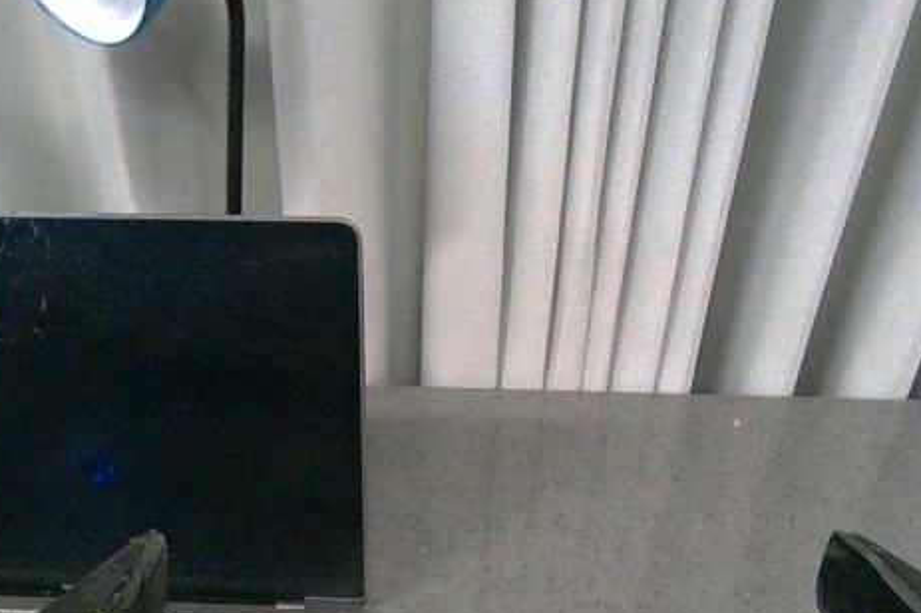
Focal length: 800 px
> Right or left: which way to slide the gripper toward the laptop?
left
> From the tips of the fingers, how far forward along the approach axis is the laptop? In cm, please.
about 23.9 centimetres
